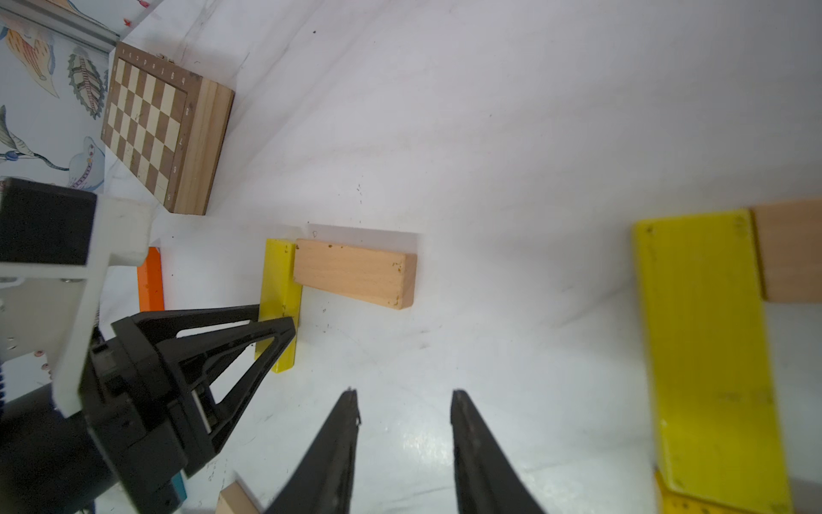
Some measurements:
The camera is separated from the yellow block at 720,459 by 9.3 centimetres.
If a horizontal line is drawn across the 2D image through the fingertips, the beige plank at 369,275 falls above it.
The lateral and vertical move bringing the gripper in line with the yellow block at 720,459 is 10.3 centimetres right and 1.1 centimetres down.
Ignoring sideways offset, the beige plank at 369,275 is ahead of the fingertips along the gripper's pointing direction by 7.9 centimetres.
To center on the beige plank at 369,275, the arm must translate left.
